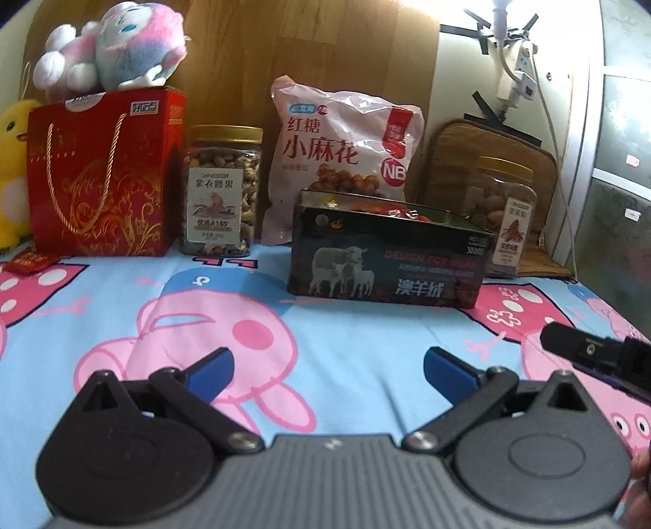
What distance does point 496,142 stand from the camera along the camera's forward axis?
46.7 cm

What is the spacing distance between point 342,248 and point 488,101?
45.7 centimetres

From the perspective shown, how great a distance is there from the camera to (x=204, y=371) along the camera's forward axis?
0.346 feet

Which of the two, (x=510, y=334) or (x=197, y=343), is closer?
(x=197, y=343)

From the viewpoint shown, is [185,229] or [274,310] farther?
[185,229]

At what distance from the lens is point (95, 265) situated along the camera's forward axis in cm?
26.7

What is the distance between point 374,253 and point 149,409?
22.6 cm

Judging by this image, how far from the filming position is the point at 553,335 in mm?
137

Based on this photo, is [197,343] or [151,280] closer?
[197,343]

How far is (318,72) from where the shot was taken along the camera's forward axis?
37.4 cm

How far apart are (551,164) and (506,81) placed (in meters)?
0.24

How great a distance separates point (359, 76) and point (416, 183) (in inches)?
8.08

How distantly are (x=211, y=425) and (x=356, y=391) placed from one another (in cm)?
13.1

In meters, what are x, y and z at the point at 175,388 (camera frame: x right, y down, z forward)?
(-0.046, 0.032, 0.077)

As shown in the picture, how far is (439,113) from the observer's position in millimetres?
445

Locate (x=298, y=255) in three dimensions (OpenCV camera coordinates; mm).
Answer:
(-30, -22, 269)

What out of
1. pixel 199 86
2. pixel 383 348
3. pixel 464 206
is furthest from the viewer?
pixel 464 206

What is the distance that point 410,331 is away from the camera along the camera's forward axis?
0.25m

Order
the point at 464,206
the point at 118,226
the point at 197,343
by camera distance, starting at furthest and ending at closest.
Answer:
the point at 464,206
the point at 118,226
the point at 197,343

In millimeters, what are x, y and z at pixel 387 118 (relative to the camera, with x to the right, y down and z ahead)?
(82, -240, 399)

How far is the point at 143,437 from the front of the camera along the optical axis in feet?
0.17

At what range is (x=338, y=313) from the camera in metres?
0.27

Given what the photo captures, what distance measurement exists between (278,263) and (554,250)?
0.65 m
